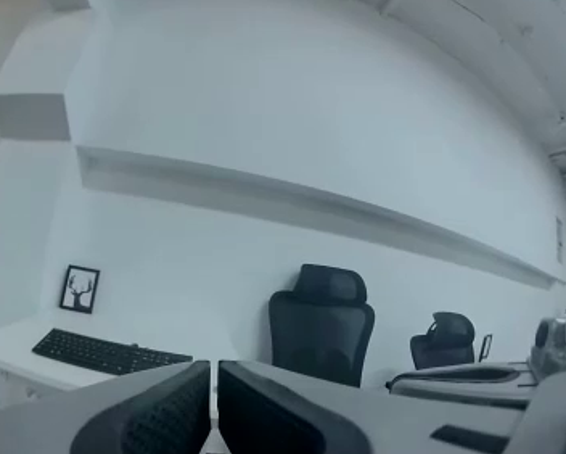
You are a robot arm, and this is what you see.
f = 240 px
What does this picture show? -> A wide-angle view from a robot's gripper of a white-walled office with desks, two dark chairs, a black keyboard and a small framed picture of a deer.
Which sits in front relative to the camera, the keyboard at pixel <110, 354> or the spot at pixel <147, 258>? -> keyboard at pixel <110, 354>
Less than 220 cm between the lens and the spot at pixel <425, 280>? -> yes
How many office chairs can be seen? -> Two
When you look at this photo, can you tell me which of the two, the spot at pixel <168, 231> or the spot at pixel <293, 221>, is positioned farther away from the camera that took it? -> spot at pixel <293, 221>
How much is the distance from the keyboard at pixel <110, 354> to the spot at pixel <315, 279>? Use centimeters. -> 88.6
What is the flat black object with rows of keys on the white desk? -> A keyboard
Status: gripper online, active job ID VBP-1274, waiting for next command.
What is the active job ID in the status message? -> VBP-1274
